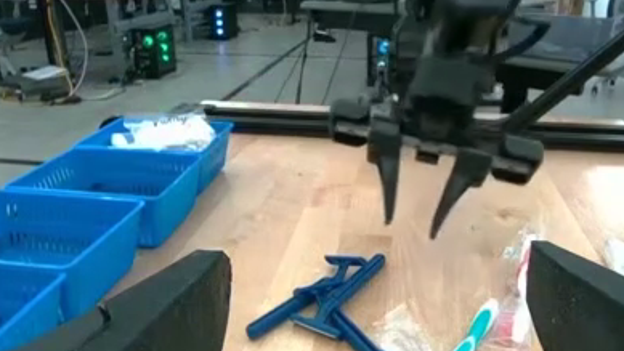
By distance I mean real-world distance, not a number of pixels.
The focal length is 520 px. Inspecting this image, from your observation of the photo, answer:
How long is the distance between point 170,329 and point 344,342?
305mm

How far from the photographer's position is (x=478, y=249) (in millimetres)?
476

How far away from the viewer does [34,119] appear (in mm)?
3708

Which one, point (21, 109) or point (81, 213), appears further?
point (21, 109)

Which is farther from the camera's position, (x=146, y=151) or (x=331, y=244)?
(x=146, y=151)

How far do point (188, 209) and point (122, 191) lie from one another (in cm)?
8.8

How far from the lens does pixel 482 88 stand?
395 millimetres

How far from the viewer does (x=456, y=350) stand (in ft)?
1.114

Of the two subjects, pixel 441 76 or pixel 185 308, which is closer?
pixel 185 308

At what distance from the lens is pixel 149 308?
7.4 cm

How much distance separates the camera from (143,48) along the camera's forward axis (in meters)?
4.418

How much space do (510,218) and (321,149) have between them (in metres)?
0.286

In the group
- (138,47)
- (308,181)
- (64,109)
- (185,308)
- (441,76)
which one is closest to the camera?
(185,308)

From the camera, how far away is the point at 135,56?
4.460m

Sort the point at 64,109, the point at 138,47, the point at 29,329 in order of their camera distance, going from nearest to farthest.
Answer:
the point at 29,329 < the point at 64,109 < the point at 138,47

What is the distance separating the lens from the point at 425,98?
0.406 metres

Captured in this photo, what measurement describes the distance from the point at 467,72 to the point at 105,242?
0.979 ft

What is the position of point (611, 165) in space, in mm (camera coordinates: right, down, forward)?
(391, -13, 659)

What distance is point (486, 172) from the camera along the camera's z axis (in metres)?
0.428

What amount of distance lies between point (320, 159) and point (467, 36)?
12.85 inches

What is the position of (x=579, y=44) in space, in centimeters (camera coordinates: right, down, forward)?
(49.3, -24.2, 93.2)

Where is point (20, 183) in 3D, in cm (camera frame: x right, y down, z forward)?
(-27.4, 0.7, 49.6)

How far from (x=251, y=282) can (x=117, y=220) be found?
128 mm
